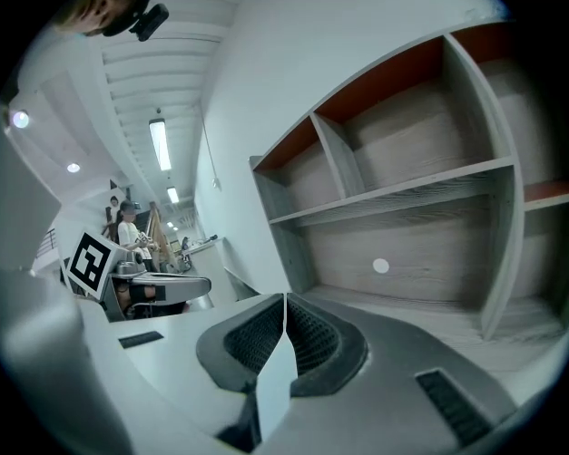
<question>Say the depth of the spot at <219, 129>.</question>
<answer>Roughly 100.1 centimeters.</answer>
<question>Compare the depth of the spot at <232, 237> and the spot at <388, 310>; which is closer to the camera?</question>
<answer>I'd say the spot at <388, 310>.</answer>
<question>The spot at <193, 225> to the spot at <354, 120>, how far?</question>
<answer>Somewhere around 463.2 centimeters.</answer>
